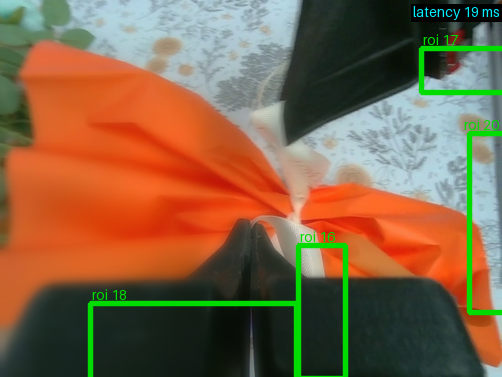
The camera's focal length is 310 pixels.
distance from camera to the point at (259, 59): 0.41 meters
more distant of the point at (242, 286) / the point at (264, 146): The point at (264, 146)
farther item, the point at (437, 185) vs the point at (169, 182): The point at (437, 185)
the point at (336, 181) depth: 0.32 meters
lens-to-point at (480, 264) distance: 0.23 meters
